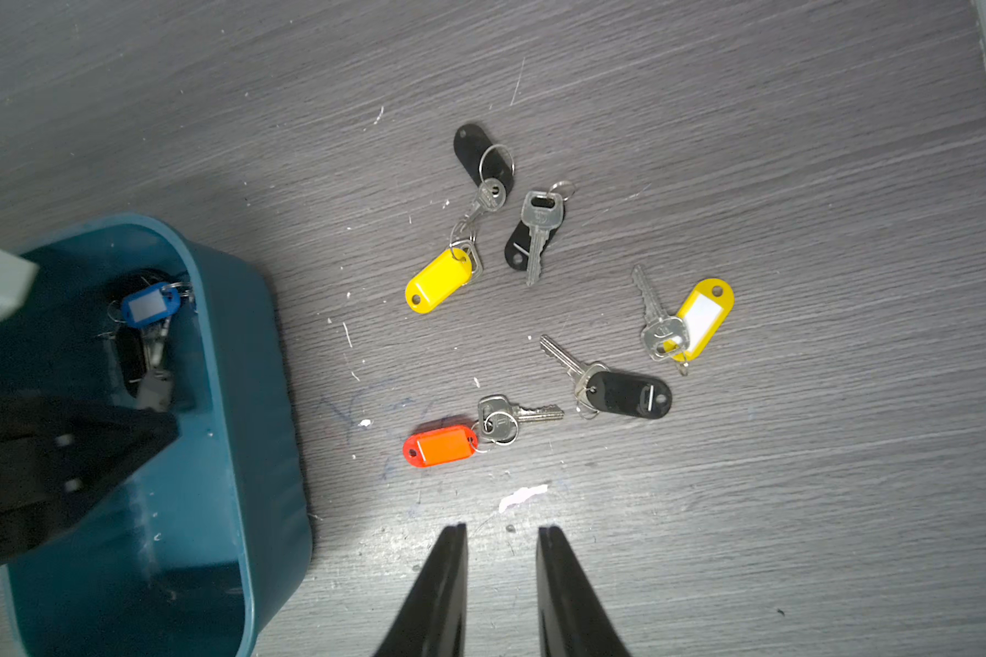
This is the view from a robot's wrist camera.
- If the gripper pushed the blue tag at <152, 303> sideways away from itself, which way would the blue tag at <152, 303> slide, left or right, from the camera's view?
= left
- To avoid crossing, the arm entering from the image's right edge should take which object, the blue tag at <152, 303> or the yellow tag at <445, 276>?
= the yellow tag
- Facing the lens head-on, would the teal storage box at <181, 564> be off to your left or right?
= right
